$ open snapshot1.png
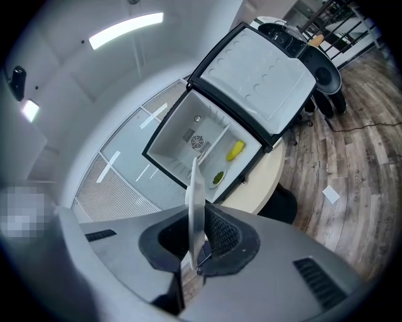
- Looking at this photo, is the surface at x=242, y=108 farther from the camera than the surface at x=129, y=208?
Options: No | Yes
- No
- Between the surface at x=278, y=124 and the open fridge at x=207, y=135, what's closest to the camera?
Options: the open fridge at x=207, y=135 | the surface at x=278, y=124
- the surface at x=278, y=124
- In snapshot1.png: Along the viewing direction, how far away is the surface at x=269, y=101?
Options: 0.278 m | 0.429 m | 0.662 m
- 0.278 m
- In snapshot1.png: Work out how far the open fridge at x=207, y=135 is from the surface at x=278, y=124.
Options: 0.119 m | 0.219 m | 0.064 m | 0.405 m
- 0.405 m
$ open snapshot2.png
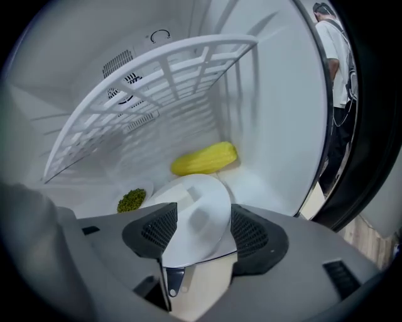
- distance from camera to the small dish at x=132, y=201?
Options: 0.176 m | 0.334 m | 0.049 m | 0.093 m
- 0.176 m
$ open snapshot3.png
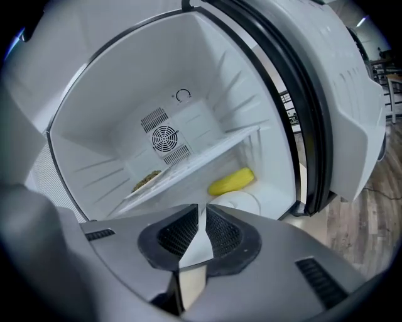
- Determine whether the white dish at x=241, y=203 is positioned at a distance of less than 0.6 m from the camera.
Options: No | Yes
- Yes
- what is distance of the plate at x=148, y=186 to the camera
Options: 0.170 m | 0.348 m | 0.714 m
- 0.170 m
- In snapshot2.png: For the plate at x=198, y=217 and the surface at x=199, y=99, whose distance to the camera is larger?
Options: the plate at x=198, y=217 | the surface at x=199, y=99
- the surface at x=199, y=99
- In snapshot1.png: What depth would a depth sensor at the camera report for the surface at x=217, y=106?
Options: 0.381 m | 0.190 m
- 0.381 m
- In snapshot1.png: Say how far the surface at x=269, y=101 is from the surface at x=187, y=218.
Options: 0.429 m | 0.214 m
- 0.429 m
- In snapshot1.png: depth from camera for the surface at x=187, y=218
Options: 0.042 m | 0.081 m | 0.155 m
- 0.081 m
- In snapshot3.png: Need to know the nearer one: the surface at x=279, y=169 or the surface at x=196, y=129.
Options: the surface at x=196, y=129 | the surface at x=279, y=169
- the surface at x=279, y=169
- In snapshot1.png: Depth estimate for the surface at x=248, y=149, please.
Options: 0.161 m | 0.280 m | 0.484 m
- 0.484 m
